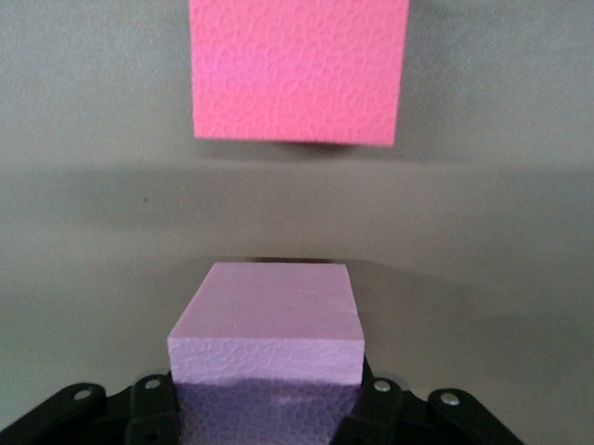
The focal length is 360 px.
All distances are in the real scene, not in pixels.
What distance is there between the spot at column 149, row 27 and the spot at column 208, row 133? No need to be exact. Tell me briefly.
About 83 millimeters apart.

Estimate how far from the lens the spot at column 149, row 27 is. No need to be exact. Answer in a sentence.
The camera is 153 millimeters from the spot at column 149, row 27.

Please determine how far apart the spot at column 364, row 223 and the spot at column 426, row 372 are. No need to be exact. Tell me briefly.
91 millimeters or so.

The spot at column 364, row 223 vs the spot at column 113, row 292, which is nearer the lens? Tell me briefly.
The spot at column 364, row 223 sits closer.

What's the camera's distance to the spot at column 208, row 133? No need to be exact. Tell me briefly.
About 106 millimeters from the camera.

Looking at this photo, what's the depth of the spot at column 426, row 372? No need to be exact. Tell me briefly.
The depth is 192 millimeters.

Camera distance of the spot at column 251, row 218? No need to be exact. Tell me briefly.
The spot at column 251, row 218 sits about 173 millimeters away.

What is the distance between the camera and the spot at column 578, row 421? No need to be exact. Tell me briefly.
191 millimeters, roughly.

